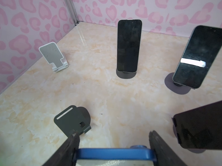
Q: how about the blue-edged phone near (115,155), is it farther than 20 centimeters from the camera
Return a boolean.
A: false
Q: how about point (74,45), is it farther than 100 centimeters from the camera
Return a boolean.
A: false
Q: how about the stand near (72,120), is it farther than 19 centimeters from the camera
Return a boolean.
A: true
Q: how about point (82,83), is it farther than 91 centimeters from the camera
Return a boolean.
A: false
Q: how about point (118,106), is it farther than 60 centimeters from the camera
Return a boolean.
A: false
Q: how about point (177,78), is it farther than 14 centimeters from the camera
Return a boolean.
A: true
